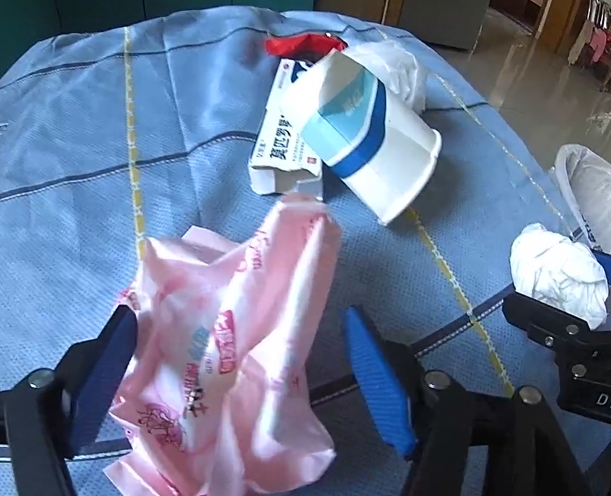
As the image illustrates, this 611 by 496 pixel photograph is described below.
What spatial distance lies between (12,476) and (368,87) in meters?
0.27

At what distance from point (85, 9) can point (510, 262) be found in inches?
70.98

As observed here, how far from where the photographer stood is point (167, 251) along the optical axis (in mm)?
122

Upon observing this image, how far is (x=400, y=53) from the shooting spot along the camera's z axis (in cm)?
20.3

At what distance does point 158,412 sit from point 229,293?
0.05 meters

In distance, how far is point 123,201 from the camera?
0.18 m

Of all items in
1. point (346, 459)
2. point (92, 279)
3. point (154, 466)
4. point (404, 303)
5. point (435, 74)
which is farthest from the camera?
point (435, 74)

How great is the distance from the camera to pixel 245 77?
25.6 centimetres

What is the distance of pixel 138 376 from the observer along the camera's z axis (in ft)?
0.35

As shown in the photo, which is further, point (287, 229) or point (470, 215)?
point (470, 215)

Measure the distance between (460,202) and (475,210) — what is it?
0.01m

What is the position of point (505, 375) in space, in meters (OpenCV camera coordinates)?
(0.112, 0.070, 0.159)

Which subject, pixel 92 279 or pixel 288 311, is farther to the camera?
pixel 92 279

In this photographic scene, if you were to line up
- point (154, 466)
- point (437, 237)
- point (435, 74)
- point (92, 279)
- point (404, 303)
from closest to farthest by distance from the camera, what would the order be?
1. point (154, 466)
2. point (92, 279)
3. point (404, 303)
4. point (437, 237)
5. point (435, 74)

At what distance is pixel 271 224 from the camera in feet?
0.39

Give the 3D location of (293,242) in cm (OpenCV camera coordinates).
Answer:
(-0.4, -0.2, 12.3)

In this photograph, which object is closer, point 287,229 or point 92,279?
point 287,229

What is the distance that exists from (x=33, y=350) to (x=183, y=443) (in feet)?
0.29

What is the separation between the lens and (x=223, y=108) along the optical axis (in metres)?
0.23

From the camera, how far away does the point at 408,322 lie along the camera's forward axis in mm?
169

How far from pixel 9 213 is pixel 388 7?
128.9 cm

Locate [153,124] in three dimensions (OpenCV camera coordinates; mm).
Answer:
(-108, -90, 224)

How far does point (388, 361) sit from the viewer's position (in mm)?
89
